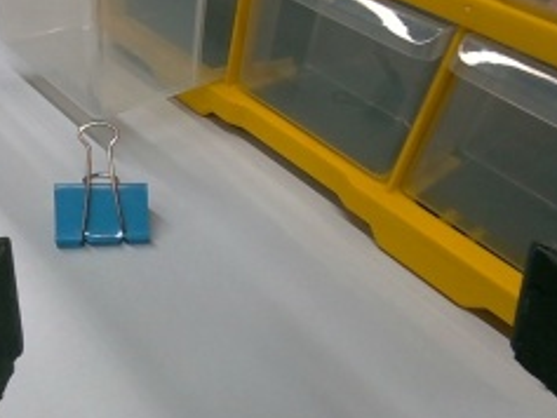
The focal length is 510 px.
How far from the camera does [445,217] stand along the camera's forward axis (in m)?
0.248

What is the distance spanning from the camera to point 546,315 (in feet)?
0.286

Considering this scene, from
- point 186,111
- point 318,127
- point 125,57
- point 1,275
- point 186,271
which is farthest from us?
point 186,111

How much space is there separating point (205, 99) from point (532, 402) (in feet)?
0.760

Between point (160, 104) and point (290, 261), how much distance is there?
0.153 m

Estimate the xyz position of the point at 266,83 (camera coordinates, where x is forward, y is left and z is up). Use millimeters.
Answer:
(297, 7, 72)

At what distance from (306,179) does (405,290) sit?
0.088 metres

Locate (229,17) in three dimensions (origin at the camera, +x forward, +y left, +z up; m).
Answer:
(0.287, 0.028, 0.107)

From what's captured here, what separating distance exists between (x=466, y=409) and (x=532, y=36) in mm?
139

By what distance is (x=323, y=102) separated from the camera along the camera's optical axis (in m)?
0.273

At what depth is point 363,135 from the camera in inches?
10.34

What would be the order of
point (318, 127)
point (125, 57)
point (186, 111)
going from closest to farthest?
point (125, 57) < point (318, 127) < point (186, 111)

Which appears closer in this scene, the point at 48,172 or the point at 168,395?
the point at 168,395

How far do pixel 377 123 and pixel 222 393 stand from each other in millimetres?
147

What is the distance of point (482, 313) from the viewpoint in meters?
0.244

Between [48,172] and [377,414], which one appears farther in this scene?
[48,172]

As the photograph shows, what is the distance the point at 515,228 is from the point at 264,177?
0.129 meters

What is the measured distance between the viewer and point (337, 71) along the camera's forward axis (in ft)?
0.852

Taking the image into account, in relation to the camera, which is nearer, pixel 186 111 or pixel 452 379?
pixel 452 379

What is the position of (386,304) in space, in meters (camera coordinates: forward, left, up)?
(0.235, -0.048, -0.043)

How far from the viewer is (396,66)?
23.6 centimetres

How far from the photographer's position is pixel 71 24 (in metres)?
0.237

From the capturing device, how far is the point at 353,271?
247mm
